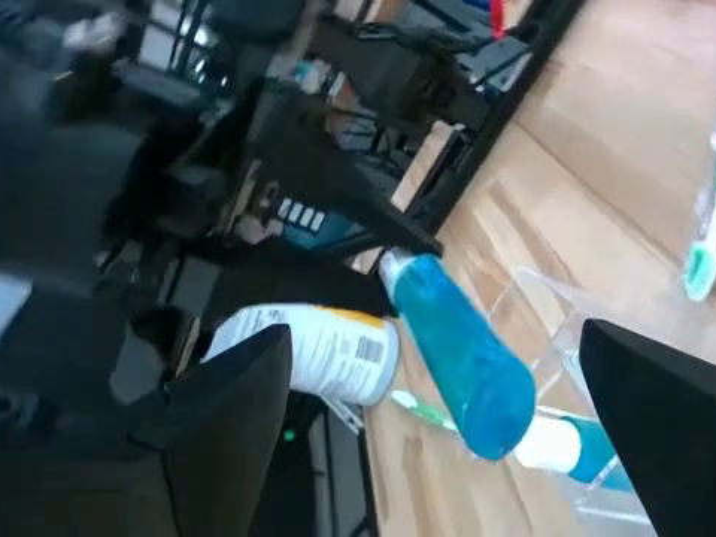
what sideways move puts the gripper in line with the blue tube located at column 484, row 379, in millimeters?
11 millimeters to the right
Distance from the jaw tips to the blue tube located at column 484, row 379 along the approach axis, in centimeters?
around 1.0 centimeters
